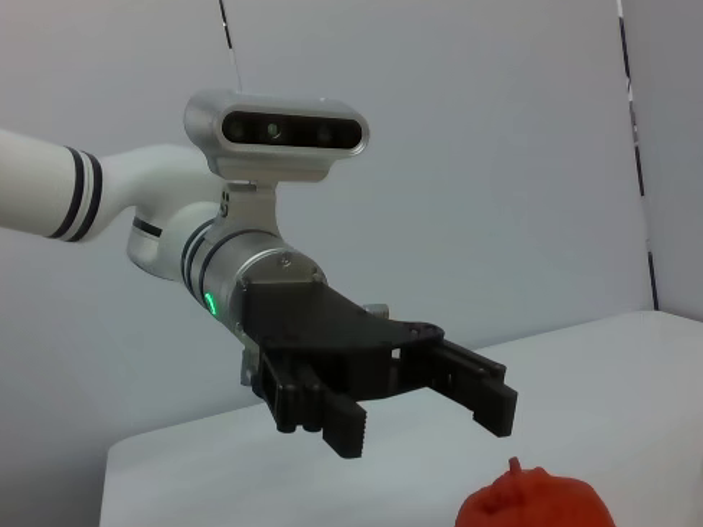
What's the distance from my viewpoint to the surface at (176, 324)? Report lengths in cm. Depth: 87.2 cm.
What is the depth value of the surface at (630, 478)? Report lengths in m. Close to 0.574 m.
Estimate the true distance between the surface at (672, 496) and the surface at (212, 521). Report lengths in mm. About 313 mm.
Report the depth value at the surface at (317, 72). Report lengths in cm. Roughly 85.6 cm.
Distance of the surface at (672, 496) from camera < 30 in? Yes
